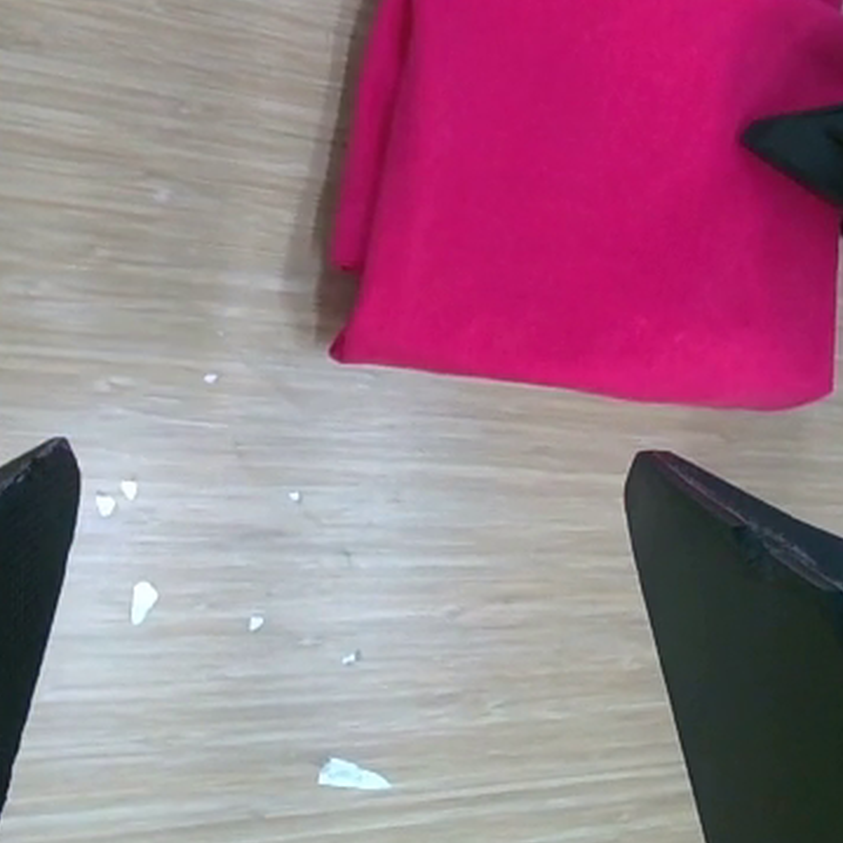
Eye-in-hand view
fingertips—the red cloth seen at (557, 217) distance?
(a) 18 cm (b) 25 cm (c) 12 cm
(b)
